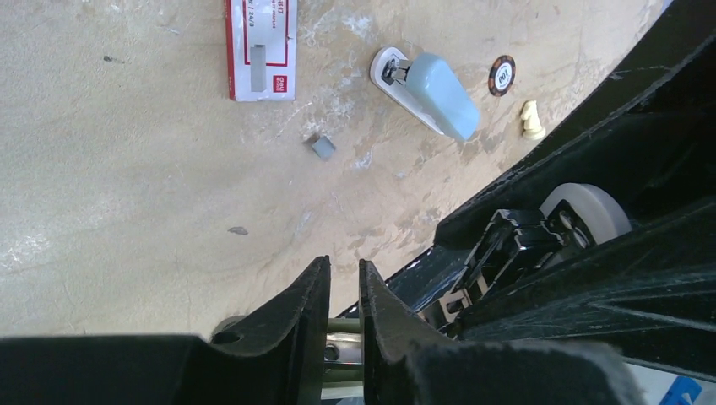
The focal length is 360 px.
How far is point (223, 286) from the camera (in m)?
0.265
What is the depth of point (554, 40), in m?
0.396
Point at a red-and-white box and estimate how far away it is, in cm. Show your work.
Position in the image: (259, 18)
Edge pixels: (227, 50), (295, 50)
Apparent size = 295 − 227 = 68 px
True size ≈ 3.9 cm
Depth = focal length × true size / apparent size = 360 × 3.9 / 68 = 20.6 cm
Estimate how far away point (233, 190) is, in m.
0.242
